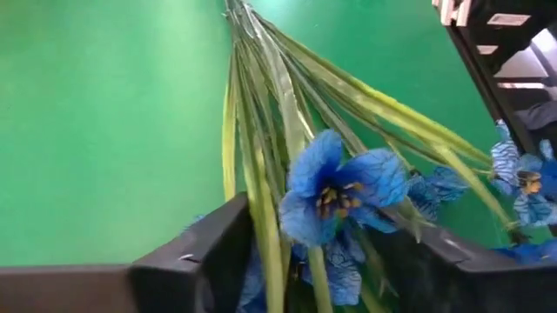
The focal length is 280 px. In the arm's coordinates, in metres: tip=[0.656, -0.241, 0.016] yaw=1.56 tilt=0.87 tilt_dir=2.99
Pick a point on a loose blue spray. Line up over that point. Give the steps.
Loose blue spray: pixel (335, 191)
Going straight down, the gripper lands at: (307, 208)
Gap right in the picture ≈ 0.001 m
Gap up in the picture ≈ -0.005 m (measured parallel to the ground, though from here the point appears above the landing spot)
Picture right, in the arm's axes = (cos(yaw), sin(yaw)) = (cos(1.56), sin(1.56)) = (0.011, 1.000)
Picture up, in the arm's axes = (-sin(yaw), cos(yaw)) = (-1.000, 0.011)
Move = gap right × picture right + gap up × picture up = 0.001 × (0.011, 1.000) + (-0.005) × (-1.000, 0.011) = (0.005, 0.001) m
Goal = tip + move = (0.656, -0.241) + (0.005, 0.001) = (0.661, -0.240) m
Length of the move = √(0.005² + 0.001²) = 0.005 m
Lined up to begin with (within 0.02 m)? 0.005 < 0.02, so yes
